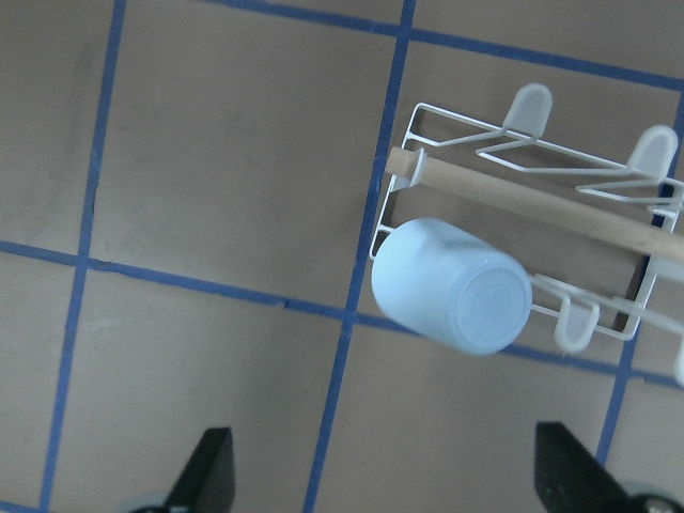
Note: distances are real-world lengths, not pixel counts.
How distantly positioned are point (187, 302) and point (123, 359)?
3.09 inches

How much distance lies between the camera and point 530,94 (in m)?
0.250

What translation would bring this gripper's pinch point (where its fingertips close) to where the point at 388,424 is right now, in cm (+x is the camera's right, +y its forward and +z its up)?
(2.5, 27.4, -9.1)

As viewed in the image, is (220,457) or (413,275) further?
(413,275)

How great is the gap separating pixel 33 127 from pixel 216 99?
0.162 metres

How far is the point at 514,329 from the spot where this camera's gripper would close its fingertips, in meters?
0.143

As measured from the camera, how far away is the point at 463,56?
0.405 m

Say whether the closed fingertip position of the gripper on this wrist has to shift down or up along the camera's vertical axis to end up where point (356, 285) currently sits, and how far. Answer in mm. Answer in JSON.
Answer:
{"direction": "up", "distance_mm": 32}

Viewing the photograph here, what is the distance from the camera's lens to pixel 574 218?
0.253 meters

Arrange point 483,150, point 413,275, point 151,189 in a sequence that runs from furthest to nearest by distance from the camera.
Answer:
point 151,189 > point 483,150 > point 413,275

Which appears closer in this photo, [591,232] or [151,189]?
[591,232]

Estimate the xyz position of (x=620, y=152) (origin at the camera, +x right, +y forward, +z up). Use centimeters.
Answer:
(22.4, 40.6, 8.3)

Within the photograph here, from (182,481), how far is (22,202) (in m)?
0.412

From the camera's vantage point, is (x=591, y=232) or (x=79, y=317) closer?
(x=591, y=232)

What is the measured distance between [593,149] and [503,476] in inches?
11.44

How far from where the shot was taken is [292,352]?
432mm

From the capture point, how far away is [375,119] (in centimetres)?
41.2

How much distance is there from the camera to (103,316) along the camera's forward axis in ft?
1.430

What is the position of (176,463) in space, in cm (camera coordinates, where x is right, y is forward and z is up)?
(-15.4, 44.5, -19.0)

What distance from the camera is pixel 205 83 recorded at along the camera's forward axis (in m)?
0.415

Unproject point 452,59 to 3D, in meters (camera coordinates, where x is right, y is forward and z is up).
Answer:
(0.086, 0.406, 0.159)

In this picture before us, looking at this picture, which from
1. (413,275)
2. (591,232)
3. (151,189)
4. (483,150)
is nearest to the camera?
(591,232)

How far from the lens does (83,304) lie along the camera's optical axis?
0.436 meters

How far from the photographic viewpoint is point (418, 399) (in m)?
0.431

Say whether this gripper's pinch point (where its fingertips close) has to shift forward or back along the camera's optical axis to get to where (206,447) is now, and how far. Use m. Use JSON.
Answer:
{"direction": "back", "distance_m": 0.028}

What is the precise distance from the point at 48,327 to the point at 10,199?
117mm

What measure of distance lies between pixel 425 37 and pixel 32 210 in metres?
0.368
